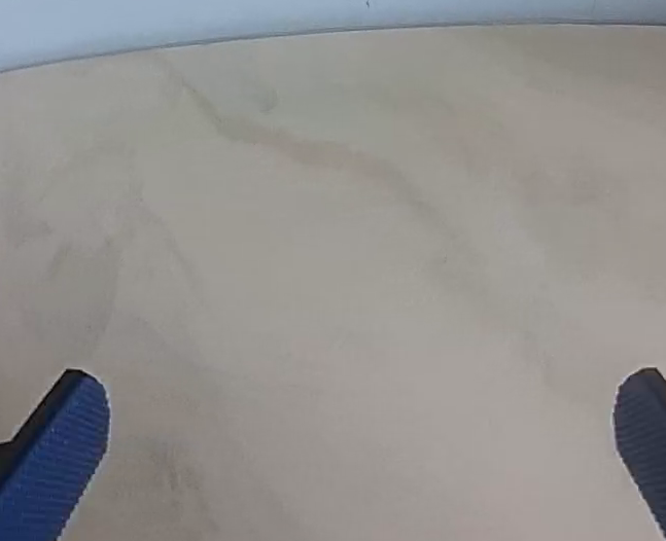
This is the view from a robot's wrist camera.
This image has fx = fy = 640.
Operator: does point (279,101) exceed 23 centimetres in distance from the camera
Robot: yes
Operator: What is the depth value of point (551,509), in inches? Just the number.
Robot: 9
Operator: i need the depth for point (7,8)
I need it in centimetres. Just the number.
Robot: 45
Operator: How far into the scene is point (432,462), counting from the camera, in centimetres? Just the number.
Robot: 24
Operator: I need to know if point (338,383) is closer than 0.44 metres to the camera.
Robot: yes
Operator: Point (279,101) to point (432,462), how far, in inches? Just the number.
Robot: 11
